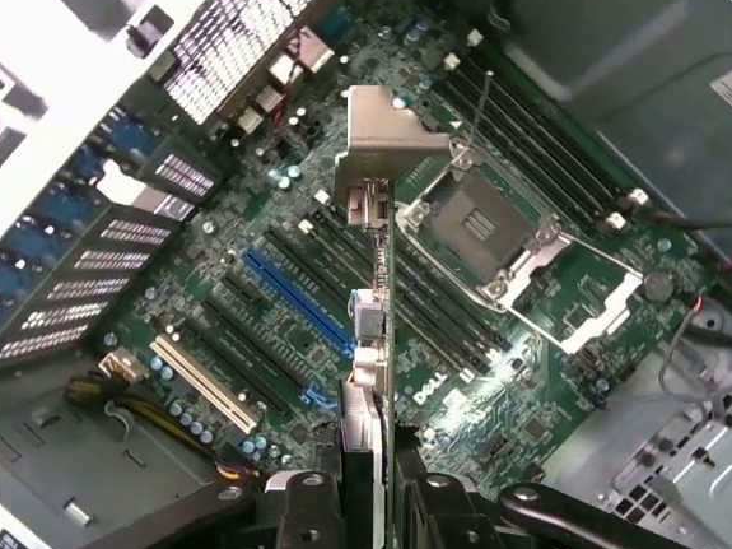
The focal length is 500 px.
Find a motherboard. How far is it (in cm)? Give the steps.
Location: (237, 321)
Edges: (231, 150), (577, 427)
Apparent size = sqrt((577 - 231)^2 + (427 - 150)^2) = 443 px
Actual size: about 29.4 cm
Distance = focal length * actual size / apparent size = 500 * 29.4 / 443 = 33.2 cm
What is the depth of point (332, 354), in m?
0.33
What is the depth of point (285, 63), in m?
0.29
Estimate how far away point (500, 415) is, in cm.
33.4
